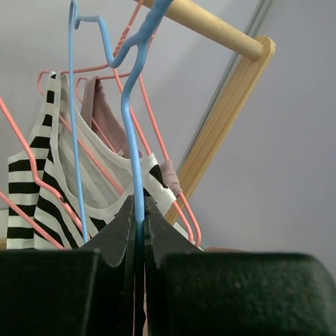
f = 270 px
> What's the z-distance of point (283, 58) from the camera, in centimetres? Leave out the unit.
80.7
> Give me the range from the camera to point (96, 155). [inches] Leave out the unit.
13.7
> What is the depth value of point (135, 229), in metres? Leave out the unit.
0.101
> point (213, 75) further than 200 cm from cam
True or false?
false
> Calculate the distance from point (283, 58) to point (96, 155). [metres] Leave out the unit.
0.690
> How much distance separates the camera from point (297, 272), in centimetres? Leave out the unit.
3.3
